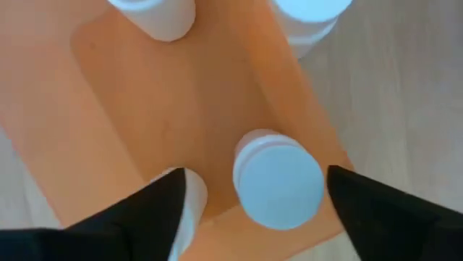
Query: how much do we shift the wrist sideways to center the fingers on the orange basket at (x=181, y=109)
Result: From here, 5 centimeters left.
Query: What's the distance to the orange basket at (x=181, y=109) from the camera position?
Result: Roughly 16 centimeters from the viewpoint.
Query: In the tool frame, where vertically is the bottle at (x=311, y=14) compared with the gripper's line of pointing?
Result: You need 7 centimeters up.
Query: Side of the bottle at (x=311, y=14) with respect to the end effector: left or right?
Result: It's right for the bottle at (x=311, y=14).
